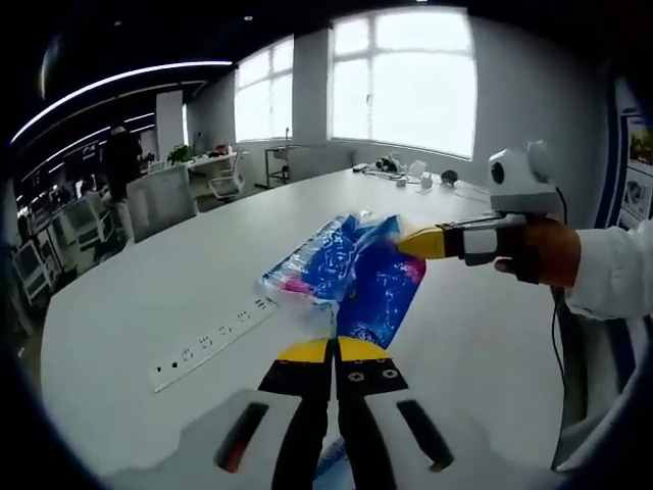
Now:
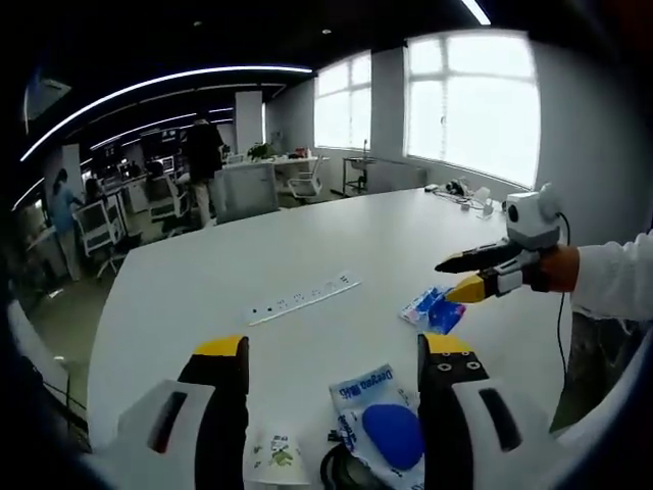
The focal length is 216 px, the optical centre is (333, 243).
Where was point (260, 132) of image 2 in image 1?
[182, 134]
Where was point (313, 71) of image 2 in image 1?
[233, 63]
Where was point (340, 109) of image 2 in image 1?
[260, 100]
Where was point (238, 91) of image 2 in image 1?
[158, 93]
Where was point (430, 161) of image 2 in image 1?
[356, 141]
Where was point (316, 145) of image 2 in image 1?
[237, 140]
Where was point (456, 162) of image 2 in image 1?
[385, 139]
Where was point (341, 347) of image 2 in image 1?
hidden
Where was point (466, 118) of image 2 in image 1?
[394, 94]
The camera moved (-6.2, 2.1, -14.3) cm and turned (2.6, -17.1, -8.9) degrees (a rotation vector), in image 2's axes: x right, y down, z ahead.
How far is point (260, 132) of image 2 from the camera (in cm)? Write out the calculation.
Same point in image 1: (182, 134)
Lens distortion: too large to triangulate
Depth ≈ 498.1 cm
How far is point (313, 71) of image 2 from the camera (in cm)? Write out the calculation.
Same point in image 1: (233, 63)
Lens distortion: too large to triangulate
Depth ≈ 343.8 cm
